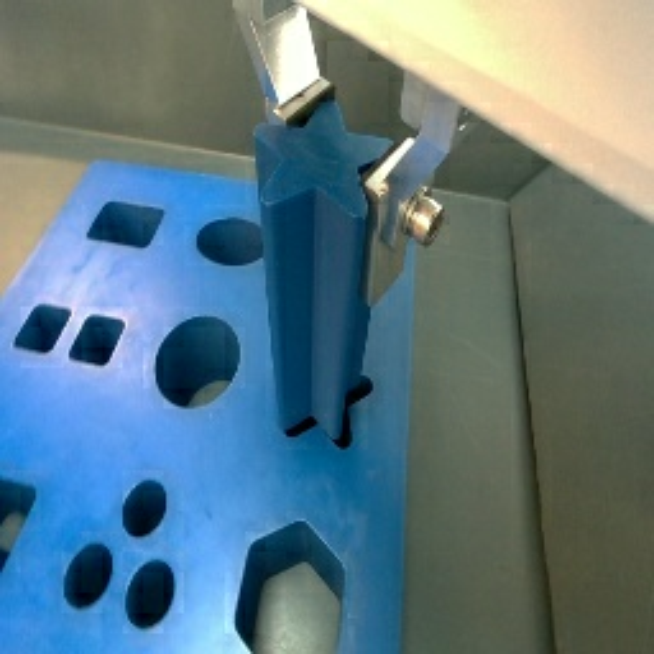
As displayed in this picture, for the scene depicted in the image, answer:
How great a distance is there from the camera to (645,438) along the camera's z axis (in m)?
0.187

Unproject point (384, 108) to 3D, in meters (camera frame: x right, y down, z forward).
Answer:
(0.052, -0.132, 0.320)

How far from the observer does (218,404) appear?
19.3 centimetres

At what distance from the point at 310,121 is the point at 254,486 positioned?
11.5 cm

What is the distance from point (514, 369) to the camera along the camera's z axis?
26.2cm

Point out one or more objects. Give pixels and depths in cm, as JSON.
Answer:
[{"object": "holed block", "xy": [154, 384], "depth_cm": 19.7}, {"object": "star peg", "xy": [312, 282], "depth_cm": 13.1}]

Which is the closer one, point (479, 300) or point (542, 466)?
point (542, 466)

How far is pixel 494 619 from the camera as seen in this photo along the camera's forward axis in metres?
0.193

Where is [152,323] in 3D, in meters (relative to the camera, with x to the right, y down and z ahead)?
(-0.091, -0.001, 0.215)

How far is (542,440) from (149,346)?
222mm

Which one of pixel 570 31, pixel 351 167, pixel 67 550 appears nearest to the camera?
pixel 570 31

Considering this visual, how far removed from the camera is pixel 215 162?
1.202ft

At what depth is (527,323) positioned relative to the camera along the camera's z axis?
0.879ft

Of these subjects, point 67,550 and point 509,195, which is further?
point 509,195

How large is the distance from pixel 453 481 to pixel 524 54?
0.194 m

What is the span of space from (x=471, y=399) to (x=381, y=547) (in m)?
0.118

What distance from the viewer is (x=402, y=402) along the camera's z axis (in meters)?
0.194

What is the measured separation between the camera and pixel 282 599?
0.654 feet
